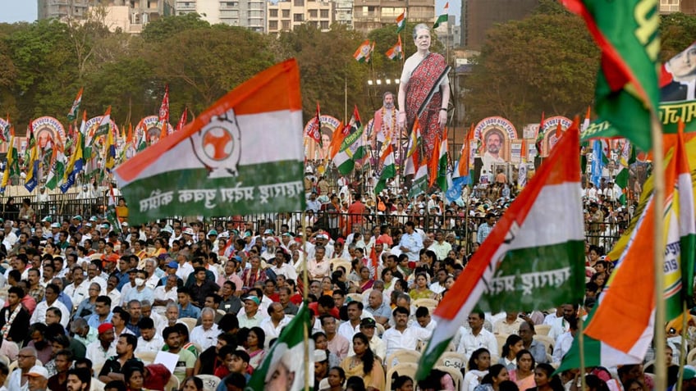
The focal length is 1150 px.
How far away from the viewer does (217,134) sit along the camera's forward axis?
20.6 feet

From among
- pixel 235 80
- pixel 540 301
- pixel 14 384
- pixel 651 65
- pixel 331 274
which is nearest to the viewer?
pixel 651 65

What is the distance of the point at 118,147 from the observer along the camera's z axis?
145 feet

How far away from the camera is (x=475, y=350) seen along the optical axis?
33.2 feet

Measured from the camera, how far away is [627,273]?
612cm

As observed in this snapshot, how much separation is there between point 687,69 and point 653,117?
122 inches

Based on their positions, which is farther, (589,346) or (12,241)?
(12,241)

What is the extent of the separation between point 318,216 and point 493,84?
39.2 m

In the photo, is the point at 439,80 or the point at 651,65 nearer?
the point at 651,65

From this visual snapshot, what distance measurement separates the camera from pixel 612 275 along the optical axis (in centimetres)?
620

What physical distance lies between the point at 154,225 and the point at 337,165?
6146mm

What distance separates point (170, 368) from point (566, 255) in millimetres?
4927

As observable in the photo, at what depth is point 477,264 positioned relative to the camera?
5953 mm

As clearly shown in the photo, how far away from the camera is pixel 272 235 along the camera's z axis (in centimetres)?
1984

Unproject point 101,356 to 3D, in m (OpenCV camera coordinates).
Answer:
(-2.31, 1.51, 10.83)

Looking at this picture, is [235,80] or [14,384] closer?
[14,384]

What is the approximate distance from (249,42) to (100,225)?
3966 cm

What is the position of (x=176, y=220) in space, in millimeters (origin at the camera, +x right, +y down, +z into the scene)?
(-3478, 498, 23344)

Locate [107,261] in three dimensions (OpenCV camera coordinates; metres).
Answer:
(-3.40, 0.94, 16.34)

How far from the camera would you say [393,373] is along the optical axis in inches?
400

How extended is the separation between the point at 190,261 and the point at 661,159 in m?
12.7

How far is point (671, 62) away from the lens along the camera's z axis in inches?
291

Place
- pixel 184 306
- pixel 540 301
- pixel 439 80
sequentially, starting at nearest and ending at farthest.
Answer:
pixel 540 301, pixel 184 306, pixel 439 80
